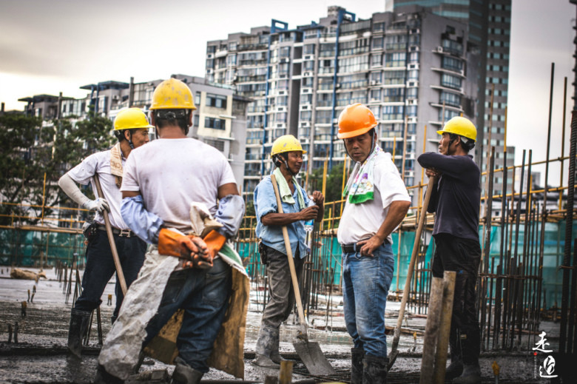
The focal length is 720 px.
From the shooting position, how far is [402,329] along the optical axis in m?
10.5

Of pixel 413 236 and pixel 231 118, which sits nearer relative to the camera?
pixel 413 236

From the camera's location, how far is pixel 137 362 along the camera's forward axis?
4016 millimetres

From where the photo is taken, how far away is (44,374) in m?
5.34

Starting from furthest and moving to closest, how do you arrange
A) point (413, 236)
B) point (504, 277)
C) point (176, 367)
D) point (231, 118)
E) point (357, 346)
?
point (231, 118) > point (413, 236) > point (504, 277) > point (357, 346) > point (176, 367)

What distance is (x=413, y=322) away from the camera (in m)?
12.3

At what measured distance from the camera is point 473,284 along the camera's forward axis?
599 cm

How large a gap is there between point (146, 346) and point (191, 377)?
360 mm

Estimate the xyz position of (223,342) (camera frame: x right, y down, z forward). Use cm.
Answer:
(-40, 91, 434)

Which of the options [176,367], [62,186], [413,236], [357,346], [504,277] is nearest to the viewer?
[176,367]

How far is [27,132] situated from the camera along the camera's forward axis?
4412 centimetres

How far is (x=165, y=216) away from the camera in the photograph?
428 cm

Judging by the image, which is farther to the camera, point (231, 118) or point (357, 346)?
point (231, 118)

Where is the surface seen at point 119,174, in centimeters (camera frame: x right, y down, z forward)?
(-150, -15, 637)

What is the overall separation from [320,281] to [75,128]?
101 feet

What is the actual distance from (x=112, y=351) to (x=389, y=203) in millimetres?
2243

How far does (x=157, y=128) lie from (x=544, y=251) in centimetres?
1434

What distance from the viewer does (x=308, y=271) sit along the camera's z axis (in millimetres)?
11266

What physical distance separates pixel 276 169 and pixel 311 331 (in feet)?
10.9

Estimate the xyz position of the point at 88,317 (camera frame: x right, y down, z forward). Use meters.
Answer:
(-1.73, 1.08, 6.20)

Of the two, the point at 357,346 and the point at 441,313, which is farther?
the point at 357,346

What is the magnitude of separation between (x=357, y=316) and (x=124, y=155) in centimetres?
272

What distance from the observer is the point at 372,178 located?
5.36 metres
